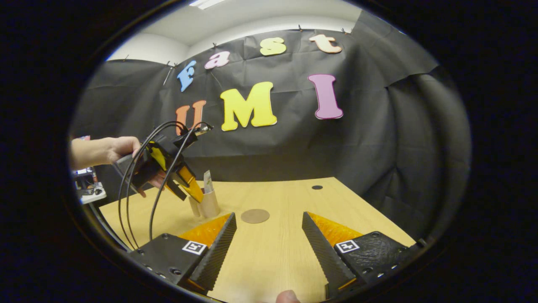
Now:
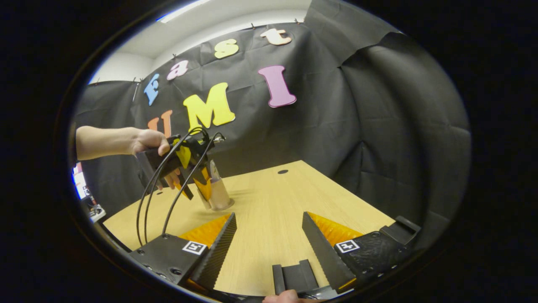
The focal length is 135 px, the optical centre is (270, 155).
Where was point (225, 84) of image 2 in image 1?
[270, 84]
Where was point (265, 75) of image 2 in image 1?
[315, 82]
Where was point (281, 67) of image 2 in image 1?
[332, 77]
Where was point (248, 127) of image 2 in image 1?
[288, 135]
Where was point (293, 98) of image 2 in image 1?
[340, 113]
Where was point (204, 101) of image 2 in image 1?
[244, 97]
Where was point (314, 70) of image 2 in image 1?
[362, 86]
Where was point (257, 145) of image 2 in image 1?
[295, 155]
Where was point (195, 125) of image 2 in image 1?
[230, 121]
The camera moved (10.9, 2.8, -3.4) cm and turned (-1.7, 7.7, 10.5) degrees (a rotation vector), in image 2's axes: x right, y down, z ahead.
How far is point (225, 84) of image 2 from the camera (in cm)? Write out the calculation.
Match in image 1: (270, 84)
Lens distortion: too large to triangulate
Depth ≈ 75.2 cm
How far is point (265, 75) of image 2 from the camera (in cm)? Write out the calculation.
Match in image 1: (315, 82)
Lens distortion: too large to triangulate
Depth ≈ 69.0 cm
